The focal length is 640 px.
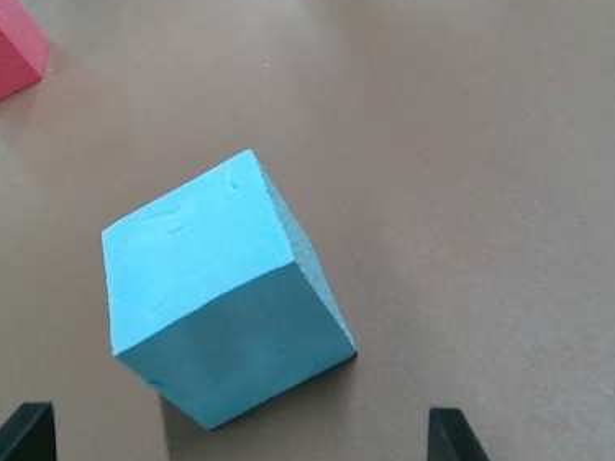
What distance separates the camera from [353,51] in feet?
1.102

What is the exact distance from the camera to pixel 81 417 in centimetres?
25.7

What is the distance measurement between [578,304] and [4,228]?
0.302 m

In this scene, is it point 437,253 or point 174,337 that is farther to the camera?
point 437,253

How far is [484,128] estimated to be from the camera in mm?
269

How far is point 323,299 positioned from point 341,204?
0.077m

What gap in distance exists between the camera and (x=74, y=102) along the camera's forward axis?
0.417 metres

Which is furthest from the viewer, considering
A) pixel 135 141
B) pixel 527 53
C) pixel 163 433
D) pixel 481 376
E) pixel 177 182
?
pixel 135 141

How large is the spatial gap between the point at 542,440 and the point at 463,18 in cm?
21.2

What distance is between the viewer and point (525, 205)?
0.785 feet

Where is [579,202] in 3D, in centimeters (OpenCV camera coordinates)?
(9.9, -1.0, 23.2)

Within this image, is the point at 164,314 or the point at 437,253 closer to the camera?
the point at 164,314

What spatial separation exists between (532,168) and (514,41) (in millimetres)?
79

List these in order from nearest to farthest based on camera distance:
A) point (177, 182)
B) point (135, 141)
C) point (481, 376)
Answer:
point (481, 376), point (177, 182), point (135, 141)

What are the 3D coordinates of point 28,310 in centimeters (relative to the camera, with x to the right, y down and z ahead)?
(-13.6, 3.9, 30.8)

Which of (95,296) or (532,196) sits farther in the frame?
(95,296)

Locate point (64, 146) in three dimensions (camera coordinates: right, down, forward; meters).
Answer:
(-0.151, -0.052, 0.388)

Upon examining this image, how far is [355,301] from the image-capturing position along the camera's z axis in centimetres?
24.2

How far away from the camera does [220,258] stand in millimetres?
197

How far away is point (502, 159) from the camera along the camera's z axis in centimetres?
25.6

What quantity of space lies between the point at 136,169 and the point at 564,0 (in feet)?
0.769

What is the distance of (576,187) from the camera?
0.773 feet
